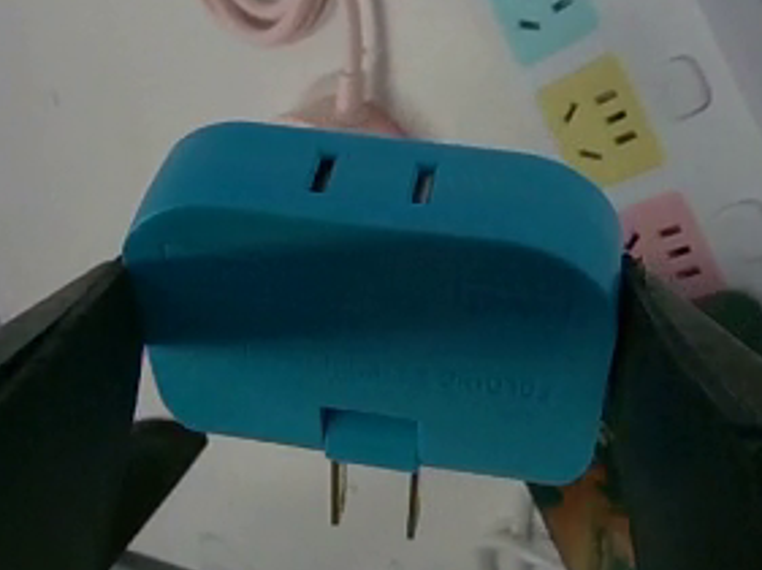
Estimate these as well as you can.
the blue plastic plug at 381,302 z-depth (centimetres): 13.4
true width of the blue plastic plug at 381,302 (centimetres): 6.2
